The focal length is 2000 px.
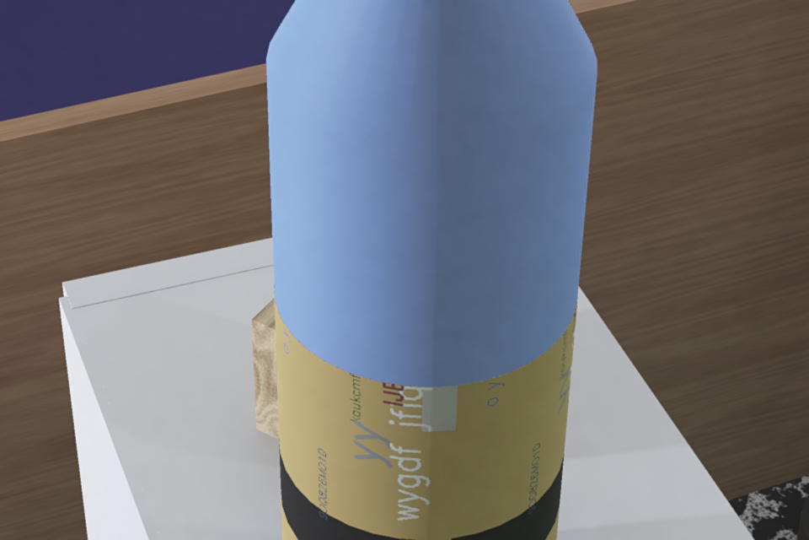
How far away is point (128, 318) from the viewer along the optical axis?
0.808 metres

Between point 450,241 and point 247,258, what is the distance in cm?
33.2

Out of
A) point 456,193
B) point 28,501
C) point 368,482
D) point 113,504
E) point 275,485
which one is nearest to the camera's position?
point 456,193

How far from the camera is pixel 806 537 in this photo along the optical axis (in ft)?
4.139

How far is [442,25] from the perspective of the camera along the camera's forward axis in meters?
0.493

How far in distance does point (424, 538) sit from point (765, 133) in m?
0.902

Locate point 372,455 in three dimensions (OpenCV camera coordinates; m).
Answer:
(-0.009, 0.052, 0.566)

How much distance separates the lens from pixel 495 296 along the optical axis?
53.2 centimetres

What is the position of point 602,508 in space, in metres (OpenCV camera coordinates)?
(0.072, 0.087, 0.728)

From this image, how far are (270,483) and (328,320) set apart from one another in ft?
0.670

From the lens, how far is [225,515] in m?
0.723

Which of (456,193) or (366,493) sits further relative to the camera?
(366,493)

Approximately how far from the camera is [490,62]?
0.497 metres

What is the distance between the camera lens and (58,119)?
1192mm

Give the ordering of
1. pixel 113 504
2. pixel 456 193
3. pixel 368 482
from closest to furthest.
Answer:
1. pixel 456 193
2. pixel 368 482
3. pixel 113 504

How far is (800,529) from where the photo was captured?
1276 mm

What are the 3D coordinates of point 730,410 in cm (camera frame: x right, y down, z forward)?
(26.1, 11.2, 160.2)

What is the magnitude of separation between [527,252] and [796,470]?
1208mm

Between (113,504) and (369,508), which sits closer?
(369,508)

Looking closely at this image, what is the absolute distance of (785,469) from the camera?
1.679 metres

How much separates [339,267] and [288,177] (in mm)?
27

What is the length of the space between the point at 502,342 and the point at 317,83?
0.297 ft

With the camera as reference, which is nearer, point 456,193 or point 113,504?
point 456,193
